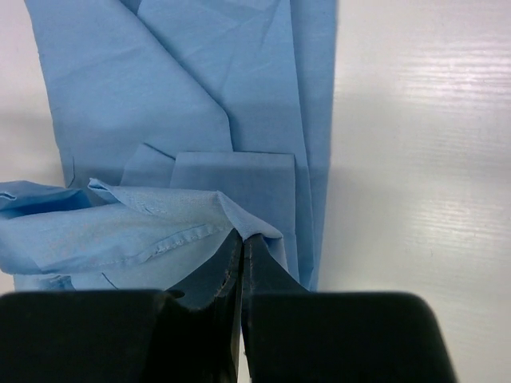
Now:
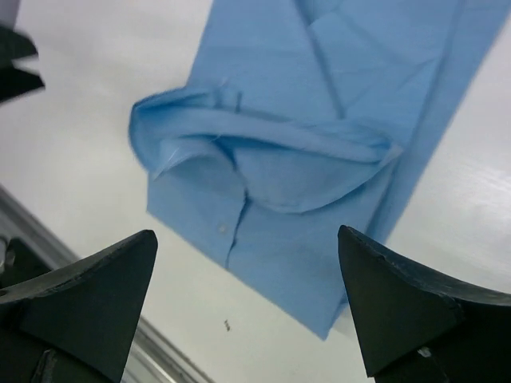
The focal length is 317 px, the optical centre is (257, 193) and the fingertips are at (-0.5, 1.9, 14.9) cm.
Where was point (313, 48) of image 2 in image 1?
[152, 36]
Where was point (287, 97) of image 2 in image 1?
[152, 103]
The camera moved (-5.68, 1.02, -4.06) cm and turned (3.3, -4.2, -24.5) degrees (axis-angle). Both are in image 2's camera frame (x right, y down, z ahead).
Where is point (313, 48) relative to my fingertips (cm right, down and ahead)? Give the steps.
Match in image 1: (152, 36)
Lens distortion: small
Without the rotation = (152, 36) rotated by (-3.3, 4.2, 24.5) degrees = (246, 36)
Parallax in x = 246 − 313 = -67 px
Pixels from centre = 246 − 257 = -11 px
Depth = (focal length × move right − pixels from centre × move ahead) / parallax = (317 × (-5.68) − (-11) × (-4.06)) / (-67) = (-1800.56 − 44.66) / (-67) = -1845.22 / (-67) = 27.5 cm
Right of the camera ≈ 4.9 cm
Down from the camera ≈ -12.8 cm
From the fingertips = (right, down, depth) − fingertips = (4.9, -12.8, 27.5) − (-0.5, 1.9, 14.9) = (5.4, -14.7, 12.6) cm
If I closed now, would that point be between the fingertips? no
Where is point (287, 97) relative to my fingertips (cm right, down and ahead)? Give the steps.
Match in image 1: (152, 103)
Lens distortion: small
Without the rotation = (152, 103) rotated by (-3.3, 4.2, 24.5) degrees = (219, 94)
Parallax in x = 219 − 287 = -68 px
Pixels from centre = 219 − 257 = -38 px
Depth = (focal length × move right − pixels from centre × move ahead) / parallax = (317 × (-5.68) − (-38) × (-4.06)) / (-68) = (-1800.56 − 154.28) / (-68) = -1954.84 / (-68) = 28.7 cm
Right of the camera = (x − centre x) × depth / focal length = (287 − 257) × 28.7 / 317 = 2.7 cm
Down from the camera = (y − centre y) × depth / focal length = (97 − 193) × 28.7 / 317 = -8.7 cm
From the fingertips = (right, down, depth) − fingertips = (2.7, -8.7, 28.7) − (-0.5, 1.9, 14.9) = (3.2, -10.6, 13.8) cm
If I closed now, would that point be between the fingertips? no
